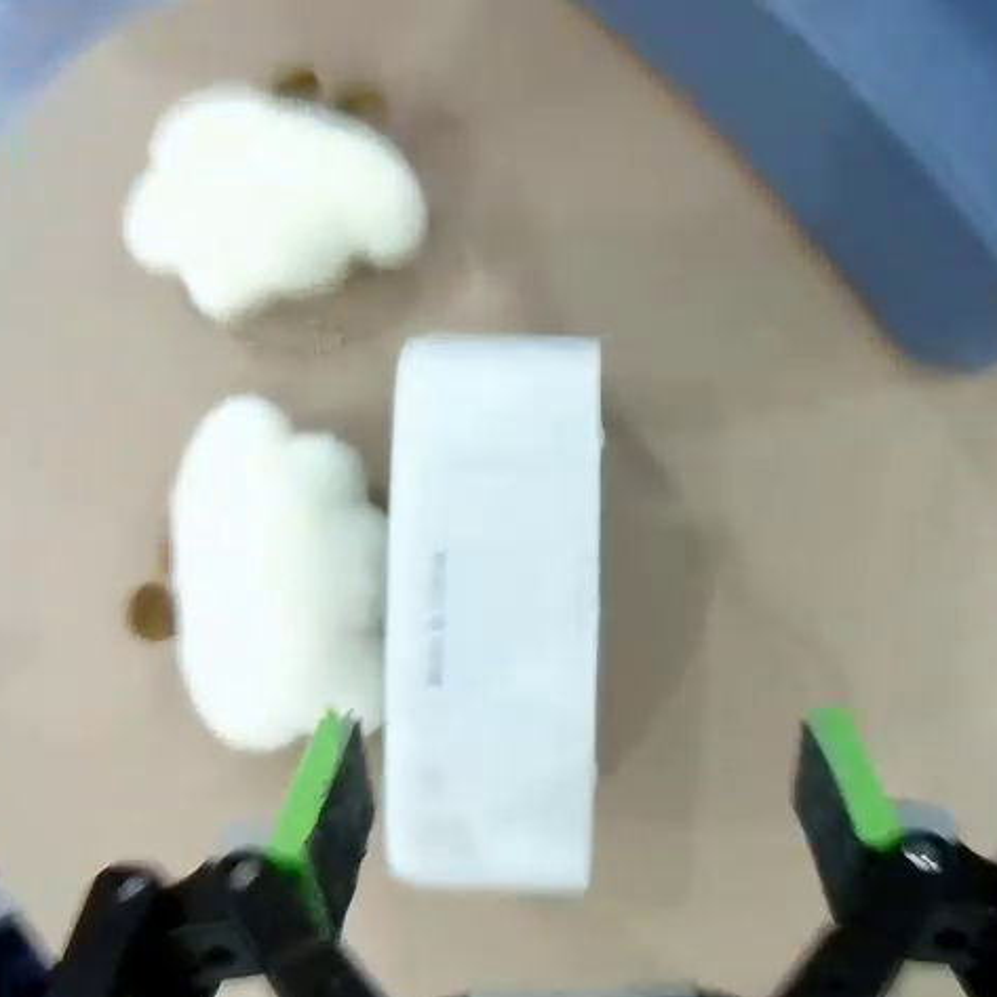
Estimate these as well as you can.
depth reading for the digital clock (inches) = 7
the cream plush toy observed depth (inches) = 8
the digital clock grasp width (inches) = 2
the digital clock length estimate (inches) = 5
